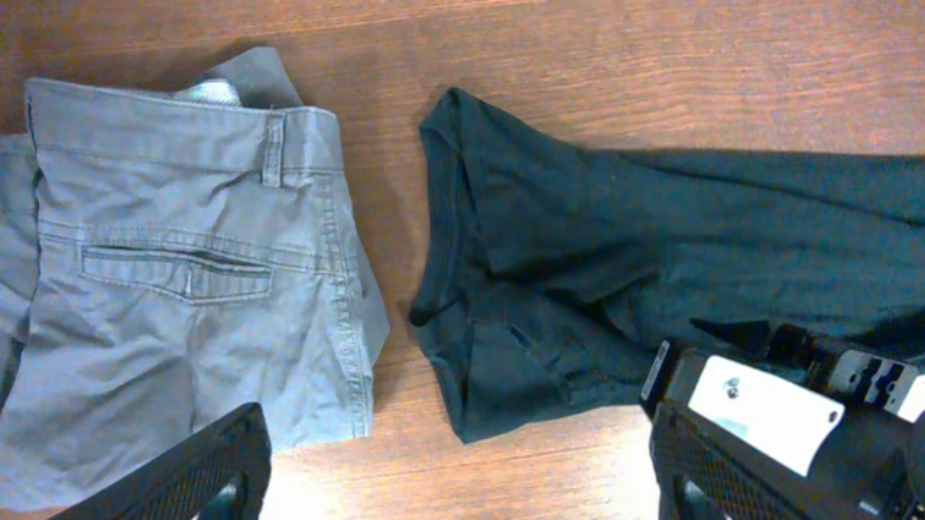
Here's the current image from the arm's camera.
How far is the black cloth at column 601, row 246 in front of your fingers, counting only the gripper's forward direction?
24.2cm.
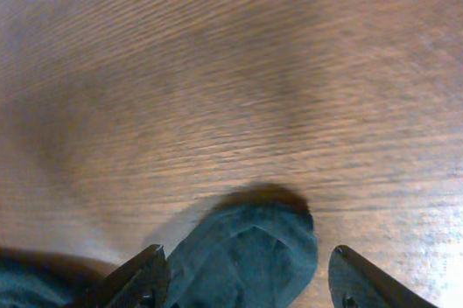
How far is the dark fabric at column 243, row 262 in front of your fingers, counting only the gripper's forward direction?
5.1cm.
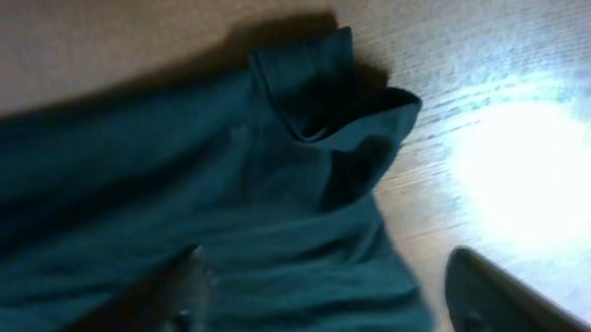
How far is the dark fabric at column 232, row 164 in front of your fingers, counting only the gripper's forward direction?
11.3cm.
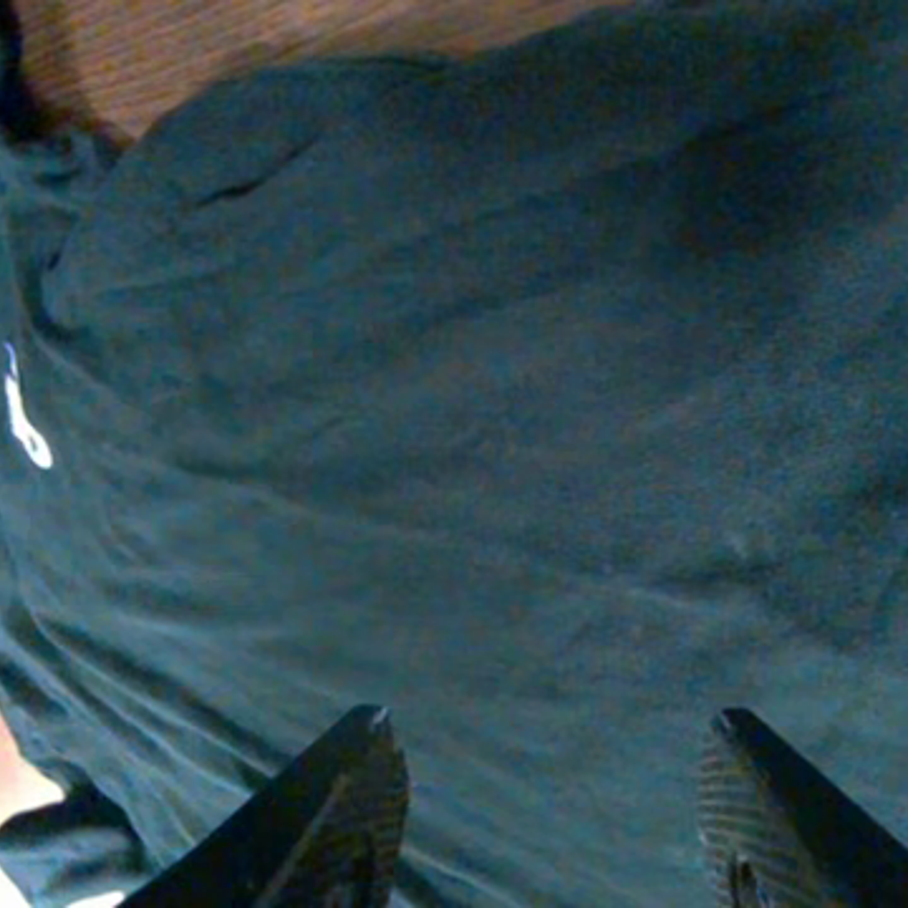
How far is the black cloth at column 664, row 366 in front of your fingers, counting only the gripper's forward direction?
8.4cm.
